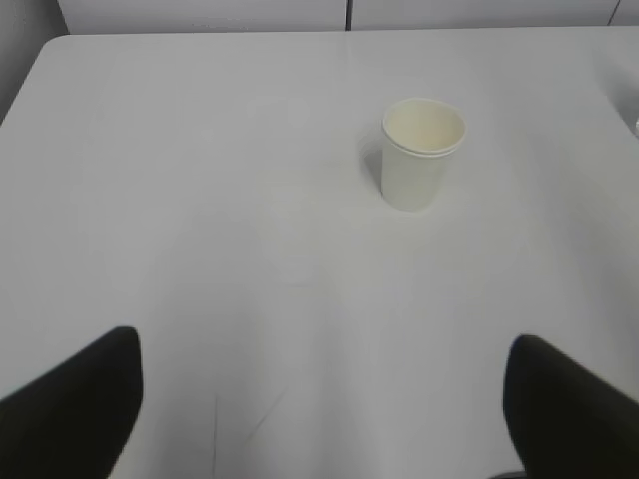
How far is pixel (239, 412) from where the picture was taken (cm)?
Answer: Its depth is about 33.7 centimetres.
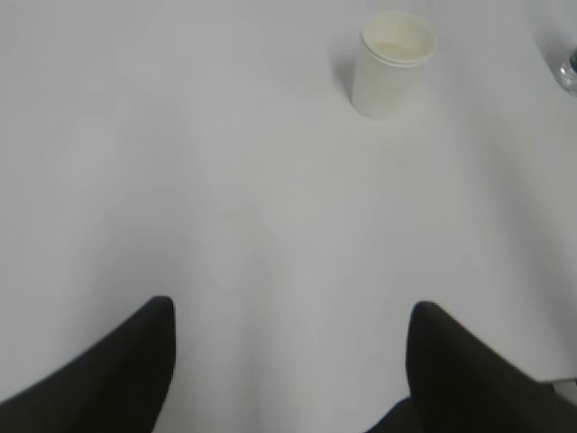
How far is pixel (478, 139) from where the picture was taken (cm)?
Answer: Its depth is about 47.2 centimetres.
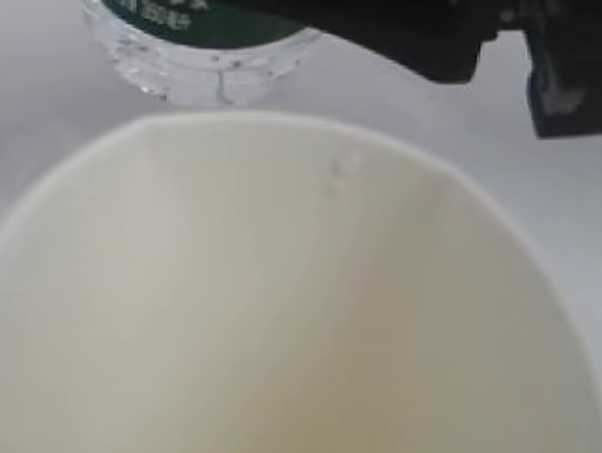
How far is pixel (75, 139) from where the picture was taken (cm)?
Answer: Its depth is about 31.8 centimetres.
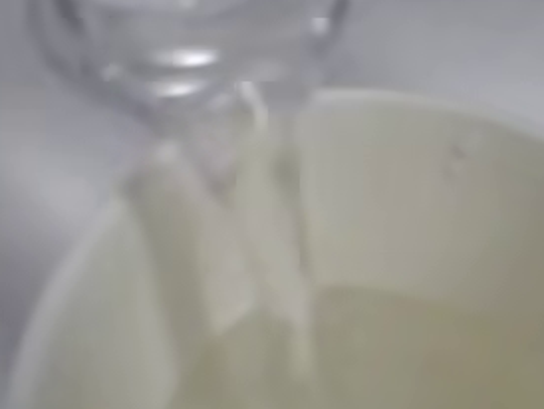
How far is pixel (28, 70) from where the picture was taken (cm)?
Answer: Its depth is about 30.5 centimetres.
